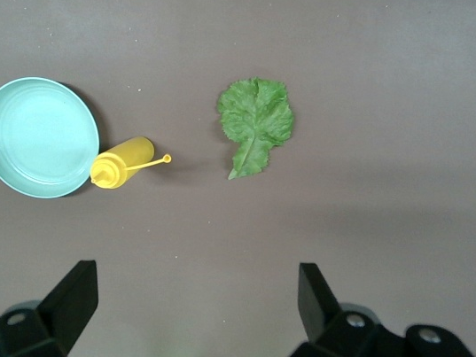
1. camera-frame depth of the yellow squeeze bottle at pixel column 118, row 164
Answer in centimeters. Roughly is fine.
Approximately 43 centimetres
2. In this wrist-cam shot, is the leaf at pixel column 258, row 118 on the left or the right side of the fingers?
Right
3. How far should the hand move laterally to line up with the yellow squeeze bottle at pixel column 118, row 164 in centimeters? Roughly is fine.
12 centimetres left
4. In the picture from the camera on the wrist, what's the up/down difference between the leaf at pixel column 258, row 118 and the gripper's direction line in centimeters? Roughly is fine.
6 centimetres up
